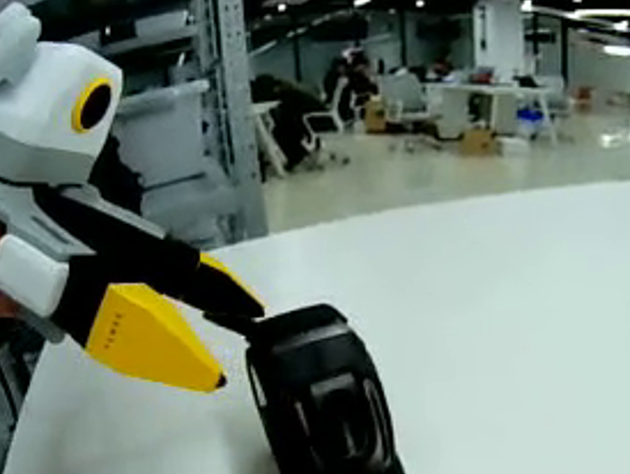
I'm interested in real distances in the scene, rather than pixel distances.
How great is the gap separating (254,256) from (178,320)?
1.202 feet

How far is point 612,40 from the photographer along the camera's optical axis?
493.4 centimetres

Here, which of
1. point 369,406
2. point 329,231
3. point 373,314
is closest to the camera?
point 369,406

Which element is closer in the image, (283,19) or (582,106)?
(582,106)

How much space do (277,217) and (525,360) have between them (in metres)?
2.777

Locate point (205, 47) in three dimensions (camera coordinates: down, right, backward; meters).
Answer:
(-0.641, -0.374, -1.518)

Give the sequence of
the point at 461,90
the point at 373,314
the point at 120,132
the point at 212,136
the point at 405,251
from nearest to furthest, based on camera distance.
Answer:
1. the point at 373,314
2. the point at 405,251
3. the point at 120,132
4. the point at 212,136
5. the point at 461,90

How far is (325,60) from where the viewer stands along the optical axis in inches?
224.99

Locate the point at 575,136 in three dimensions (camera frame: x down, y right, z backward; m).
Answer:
(-1.103, 2.503, -4.277)

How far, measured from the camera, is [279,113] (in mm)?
4462

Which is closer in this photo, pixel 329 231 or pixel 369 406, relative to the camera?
pixel 369 406

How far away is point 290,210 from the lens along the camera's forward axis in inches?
123.38

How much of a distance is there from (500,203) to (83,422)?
1.704 ft

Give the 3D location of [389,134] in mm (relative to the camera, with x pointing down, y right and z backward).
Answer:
(-1115, 767, -5133)

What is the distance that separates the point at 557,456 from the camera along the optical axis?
19.7 cm

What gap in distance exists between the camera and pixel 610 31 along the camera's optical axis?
4943 mm

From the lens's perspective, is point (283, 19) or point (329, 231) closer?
point (329, 231)

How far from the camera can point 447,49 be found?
569.0 centimetres

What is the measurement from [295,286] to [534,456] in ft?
0.898

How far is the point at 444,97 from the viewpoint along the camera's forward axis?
15.601ft

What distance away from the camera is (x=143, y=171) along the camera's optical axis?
1.192 m

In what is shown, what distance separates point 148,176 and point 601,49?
5.800 meters

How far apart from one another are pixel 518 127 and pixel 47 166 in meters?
4.877
